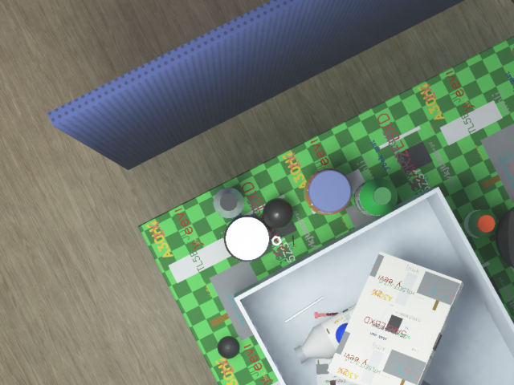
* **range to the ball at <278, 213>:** 8.7 feet
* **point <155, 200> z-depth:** 11.9 feet
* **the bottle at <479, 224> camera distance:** 8.5 feet
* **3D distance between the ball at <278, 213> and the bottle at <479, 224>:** 1.2 feet
